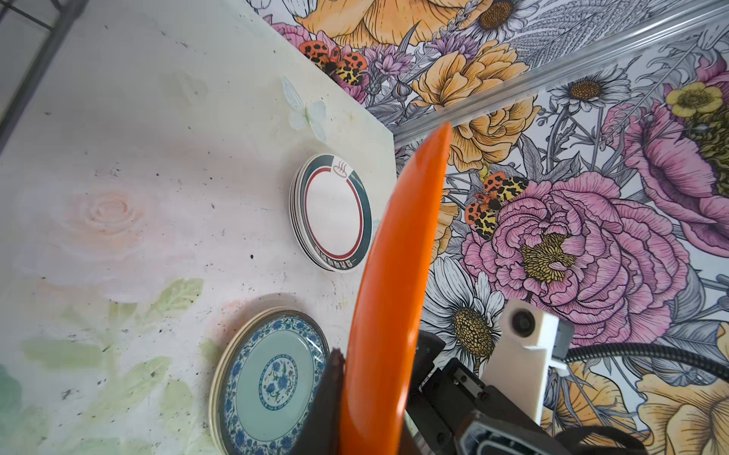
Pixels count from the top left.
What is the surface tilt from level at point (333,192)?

3°

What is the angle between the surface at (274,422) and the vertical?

83°

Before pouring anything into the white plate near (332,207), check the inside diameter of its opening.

6 in

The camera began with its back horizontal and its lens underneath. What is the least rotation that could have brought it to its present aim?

56°

